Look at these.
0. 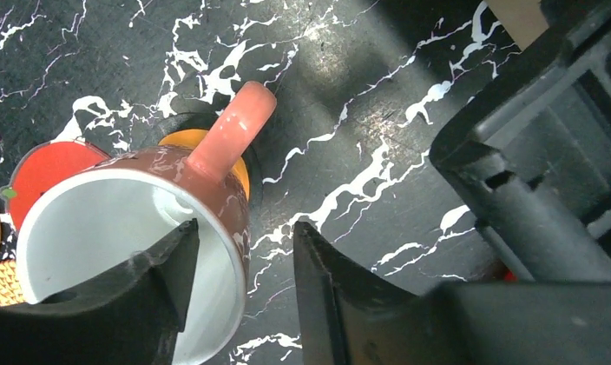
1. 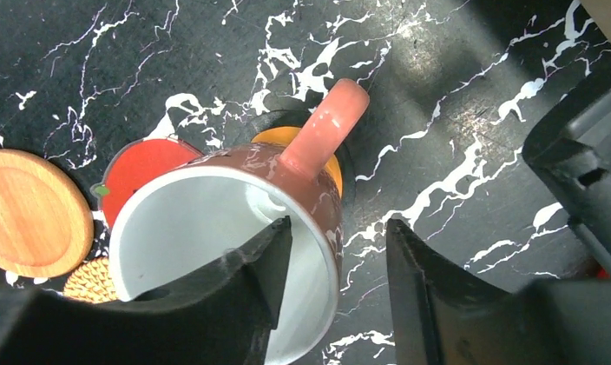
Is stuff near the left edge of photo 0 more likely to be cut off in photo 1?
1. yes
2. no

2

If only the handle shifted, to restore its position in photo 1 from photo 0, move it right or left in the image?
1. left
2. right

2

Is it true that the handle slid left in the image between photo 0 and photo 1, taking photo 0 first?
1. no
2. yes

1

